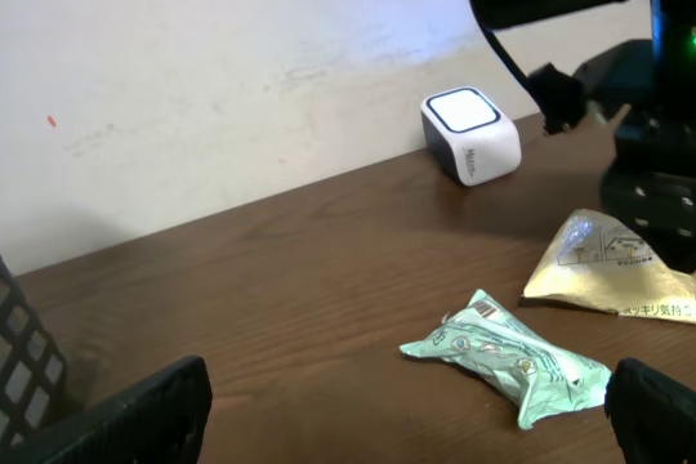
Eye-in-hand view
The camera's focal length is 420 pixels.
> Left or right of the gripper: the teal plastic packet at column 552, row 380?
right
> Check whether the white barcode scanner at column 472, row 137 lies right of the TCP. True or false?
true
> If the gripper moves 70cm in the direction it points, is it still short of the white barcode scanner at column 472, row 137, or not? True or false?
false
> To point directly at the teal plastic packet at column 552, row 380, which way does the arm need to shift in the wrist camera view, upward or downward?
down
